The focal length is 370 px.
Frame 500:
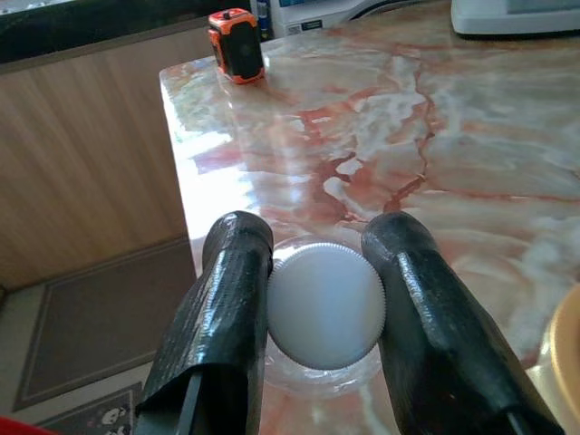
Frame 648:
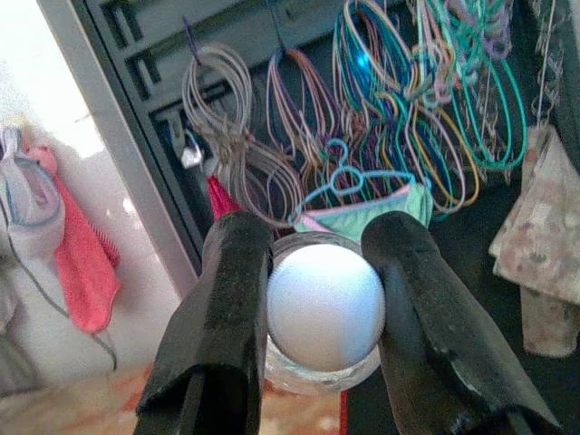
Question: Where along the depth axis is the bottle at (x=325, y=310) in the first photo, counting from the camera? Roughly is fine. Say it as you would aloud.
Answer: Seventy-nine millimetres.

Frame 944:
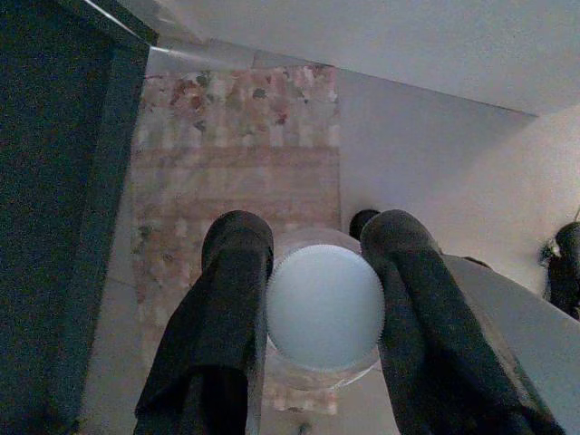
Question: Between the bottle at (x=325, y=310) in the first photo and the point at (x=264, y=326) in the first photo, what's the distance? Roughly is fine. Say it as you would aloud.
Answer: Fourteen millimetres.

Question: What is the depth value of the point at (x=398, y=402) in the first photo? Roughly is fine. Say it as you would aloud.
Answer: Seventy-five millimetres.

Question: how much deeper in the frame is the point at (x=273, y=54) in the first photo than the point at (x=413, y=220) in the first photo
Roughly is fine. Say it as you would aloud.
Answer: Five hundred sixty-six millimetres.

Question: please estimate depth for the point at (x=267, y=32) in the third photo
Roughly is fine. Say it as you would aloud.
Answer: Five hundred twelve millimetres.

